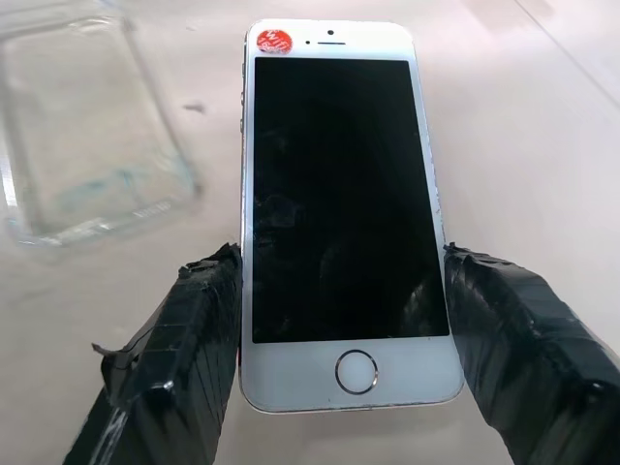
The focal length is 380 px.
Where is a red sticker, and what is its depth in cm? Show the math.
Location: (276, 40)
Endpoints: (257, 41), (292, 41)
Span in pixels = 292 − 257 = 35 px
Physical span ≈ 1.1 cm
Depth = focal length × physical span / span in pixels = 380 × 1.1 / 35 = 11.9 cm
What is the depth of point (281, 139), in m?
0.113
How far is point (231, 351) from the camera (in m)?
0.086
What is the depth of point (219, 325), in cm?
7.6
